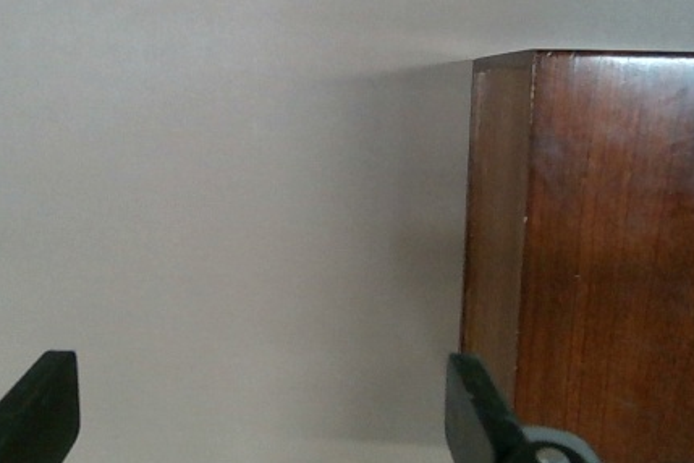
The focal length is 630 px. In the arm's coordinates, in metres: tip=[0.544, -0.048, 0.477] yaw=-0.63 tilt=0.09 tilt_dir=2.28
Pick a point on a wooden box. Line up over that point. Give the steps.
Wooden box: pixel (639, 248)
Where the gripper would land: (332, 177)
Offset right in the image: about 0.214 m
Offset up in the image: about -0.026 m
Image right, in the arm's axes = (cos(yaw), sin(yaw)) = (cos(-0.63), sin(-0.63)) = (0.808, -0.589)
Image up, in the arm's axes = (-sin(yaw), cos(yaw)) = (0.589, 0.808)
Move = offset right * image right + offset up * image up = 0.214 * (0.808, -0.589) + (-0.026) * (0.589, 0.808) = (0.158, -0.147) m
Target = tip + move = (0.544, -0.048) + (0.158, -0.147) = (0.702, -0.195) m
Length of the move = sqrt(0.158^2 + (-0.147)^2) = 0.216 m
Already lined up (within 0.02 m)? 0.216 >= 0.02, so no
